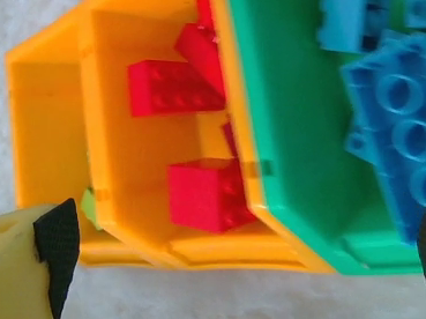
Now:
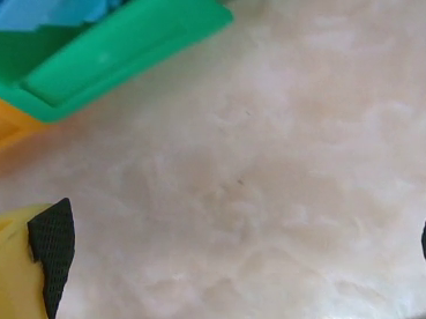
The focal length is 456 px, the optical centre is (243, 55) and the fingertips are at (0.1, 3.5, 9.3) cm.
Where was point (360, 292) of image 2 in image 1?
out of view
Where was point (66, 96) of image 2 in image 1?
[385, 264]
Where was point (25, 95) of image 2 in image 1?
[344, 256]
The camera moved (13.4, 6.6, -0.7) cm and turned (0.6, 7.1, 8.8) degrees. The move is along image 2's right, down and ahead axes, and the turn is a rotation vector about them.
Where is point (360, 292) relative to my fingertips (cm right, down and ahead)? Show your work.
Match in image 1: out of view, so can't triangulate
Depth by eye: about 17.4 cm
Right of the camera = (x - centre x) * depth / focal length = (360 - 243) * 17.4 / 456 = 4.5 cm
Down from the camera = (y - centre y) * depth / focal length = (292 - 55) * 17.4 / 456 = 9.0 cm
From the fingertips = (right, down, depth) - fingertips = (4.5, 9.0, 17.4) - (0.1, 3.5, 9.3) = (4.4, 5.5, 8.1) cm
Between the fingers? no
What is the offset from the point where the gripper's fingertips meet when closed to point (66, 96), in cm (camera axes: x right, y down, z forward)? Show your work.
Match in image 1: (385, 264)
Lens distortion: small
Without the rotation = (385, 264) rotated by (-0.6, -7.1, -8.8) degrees = (355, 243)
Shift in x = 355 - 66 = 289 px
Pixels from centre = 355 - 243 = 112 px
Depth = (focal length * move right - pixels from centre * move ahead) / shift = (456 * 13.4 - 112 * (-0.7)) / 289 = (6110.4 - (-78.4)) / 289 = 6188.8 / 289 = 21.4 cm
Right of the camera = (x - centre x) * depth / focal length = (66 - 243) * 21.4 / 456 = -8.3 cm
Down from the camera = (y - centre y) * depth / focal length = (96 - 55) * 21.4 / 456 = 1.9 cm
From the fingertips = (right, down, depth) - fingertips = (-8.3, 1.9, 21.4) - (0.1, 3.5, 9.3) = (-8.4, -1.6, 12.1) cm
Between the fingers? no
